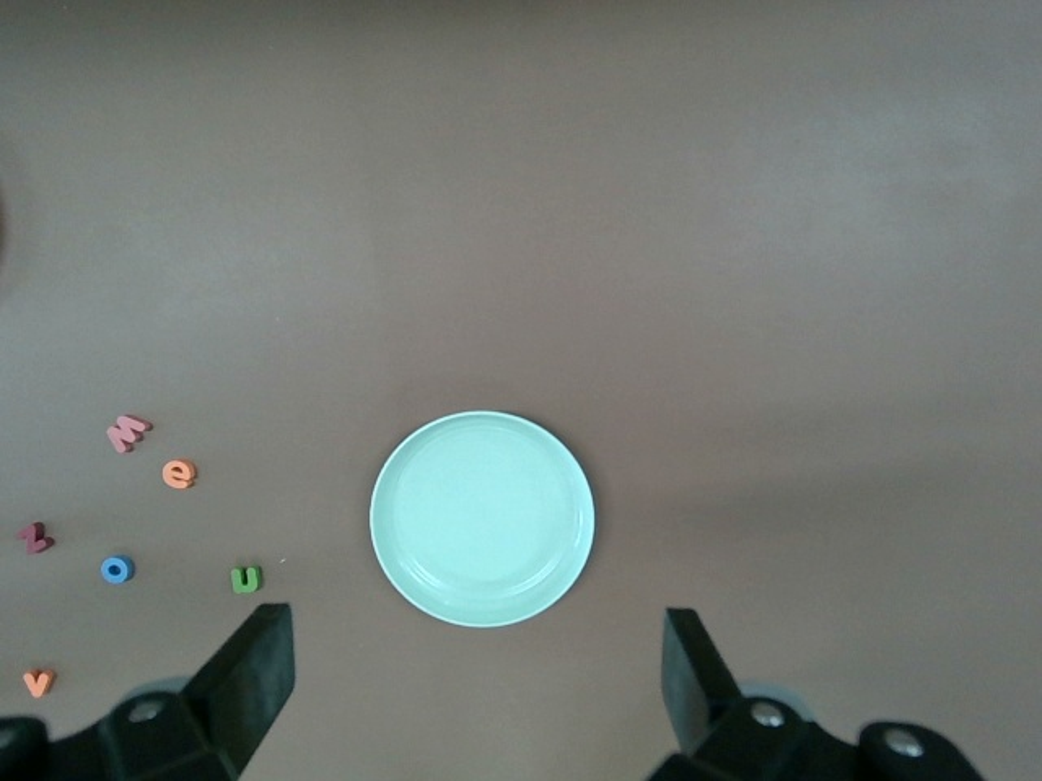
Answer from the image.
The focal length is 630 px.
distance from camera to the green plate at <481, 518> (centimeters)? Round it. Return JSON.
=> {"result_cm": 57}
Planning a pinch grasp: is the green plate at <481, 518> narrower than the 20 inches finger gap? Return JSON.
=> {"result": true}
